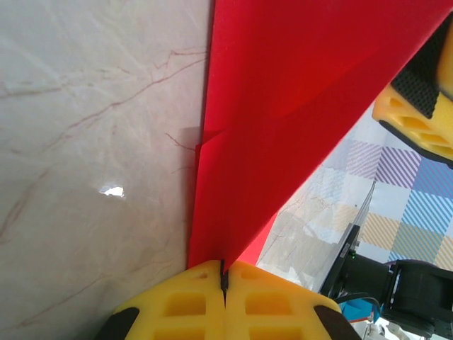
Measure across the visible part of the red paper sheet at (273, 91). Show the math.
True size ~ 3.7 cm
Opposite edges: (212, 39), (335, 144)
Size in pixels = sqrt((335 - 212)**2 + (144 - 39)**2) = 162 px
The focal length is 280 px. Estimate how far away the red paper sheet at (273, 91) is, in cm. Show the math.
Distance from the camera = focal length * true size / size in pixels = 280 * 3.7 / 162 = 6.4 cm
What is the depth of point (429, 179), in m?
0.60
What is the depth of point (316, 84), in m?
0.06
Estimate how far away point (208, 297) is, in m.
0.07
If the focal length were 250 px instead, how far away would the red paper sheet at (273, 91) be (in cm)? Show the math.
Distance from the camera = focal length * true size / size in pixels = 250 * 3.7 / 162 = 5.7 cm
